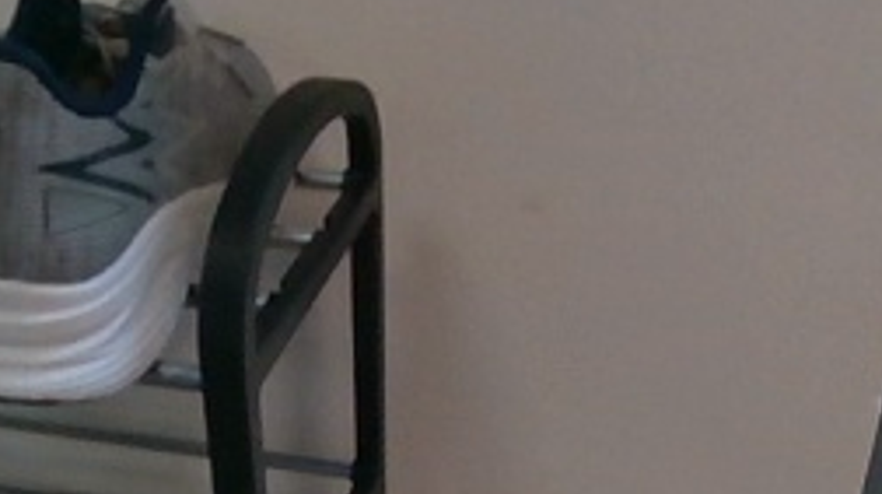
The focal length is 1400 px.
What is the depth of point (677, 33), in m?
0.537
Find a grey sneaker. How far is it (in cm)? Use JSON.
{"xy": [96, 124], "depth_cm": 45.2}
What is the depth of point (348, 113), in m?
0.508
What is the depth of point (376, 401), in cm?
63.5
